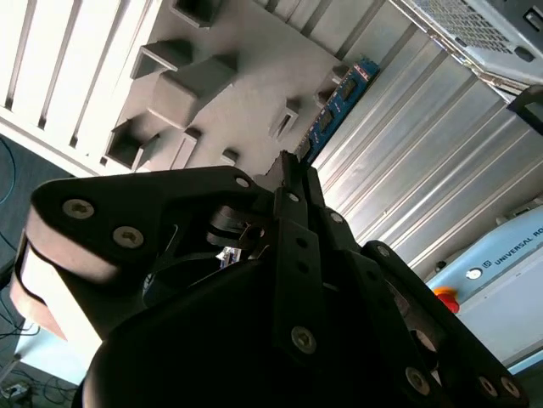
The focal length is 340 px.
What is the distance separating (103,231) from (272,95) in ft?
0.96

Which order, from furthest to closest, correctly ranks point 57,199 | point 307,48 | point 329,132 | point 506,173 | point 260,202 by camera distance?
point 506,173 → point 307,48 → point 329,132 → point 260,202 → point 57,199

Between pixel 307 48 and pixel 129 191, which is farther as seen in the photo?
pixel 307 48

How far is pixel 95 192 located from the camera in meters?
0.08

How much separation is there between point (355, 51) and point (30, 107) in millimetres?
364

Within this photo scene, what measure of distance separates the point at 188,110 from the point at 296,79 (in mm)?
154

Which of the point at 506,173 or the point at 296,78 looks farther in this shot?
the point at 506,173

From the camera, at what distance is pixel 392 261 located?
12.0 cm

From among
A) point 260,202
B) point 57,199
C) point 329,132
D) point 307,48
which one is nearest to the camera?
point 57,199

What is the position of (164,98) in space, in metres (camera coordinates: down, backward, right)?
(-0.066, -0.213, -0.068)

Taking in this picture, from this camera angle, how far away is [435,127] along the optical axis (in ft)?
1.14

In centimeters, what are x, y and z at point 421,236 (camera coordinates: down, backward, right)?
(4.4, -41.3, 18.6)

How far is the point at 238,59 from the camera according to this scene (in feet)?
1.08

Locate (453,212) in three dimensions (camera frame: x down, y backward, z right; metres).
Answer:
(0.014, -0.392, 0.215)

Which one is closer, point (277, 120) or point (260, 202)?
point (260, 202)

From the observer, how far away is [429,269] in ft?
1.43

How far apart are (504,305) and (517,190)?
0.18 metres

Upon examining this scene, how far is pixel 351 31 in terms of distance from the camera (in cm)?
31.2

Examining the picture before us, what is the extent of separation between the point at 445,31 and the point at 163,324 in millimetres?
280

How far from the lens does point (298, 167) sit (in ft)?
0.51

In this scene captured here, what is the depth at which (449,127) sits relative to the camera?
34.5 cm

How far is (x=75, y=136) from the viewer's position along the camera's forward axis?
395 millimetres

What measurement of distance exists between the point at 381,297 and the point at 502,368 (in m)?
0.04
